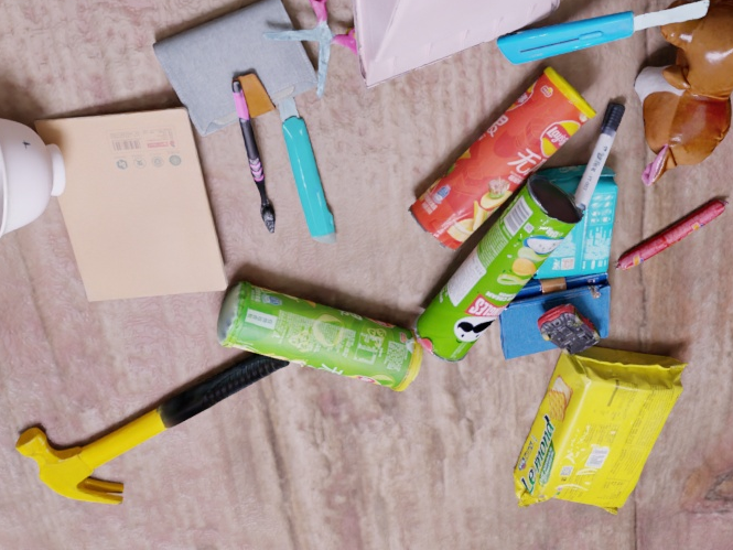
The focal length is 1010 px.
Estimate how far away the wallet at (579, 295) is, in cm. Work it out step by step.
Edges: (499, 325), (610, 300)
True span parallel to the image plane ≈ 13.4 cm
Span in the image = √((610 − 499)² + (325 − 300)²) = 114 px
Depth = focal length × true span / span in the image = 1010 × 13.4 / 114 = 118.7 cm
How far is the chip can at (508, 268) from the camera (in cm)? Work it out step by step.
Edges: (562, 190), (429, 350)
True span parallel to the image plane ≈ 22.4 cm
Span in the image = √((562 − 429)² + (350 − 190)²) = 208 px
Depth = focal length × true span / span in the image = 1010 × 22.4 / 208 = 108.8 cm
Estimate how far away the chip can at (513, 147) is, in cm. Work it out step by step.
Edges: (429, 233), (574, 88)
True span parallel to the image plane ≈ 21.8 cm
Span in the image = √((574 − 429)² + (233 − 88)²) = 205 px
Depth = focal length × true span / span in the image = 1010 × 21.8 / 205 = 107.4 cm
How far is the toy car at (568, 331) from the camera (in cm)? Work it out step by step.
Edges: (547, 309), (586, 349)
True span parallel to the image plane ≈ 6.4 cm
Span in the image = √((586 − 547)² + (349 − 309)²) = 56 px
Depth = focal length × true span / span in the image = 1010 × 6.4 / 56 = 115.4 cm
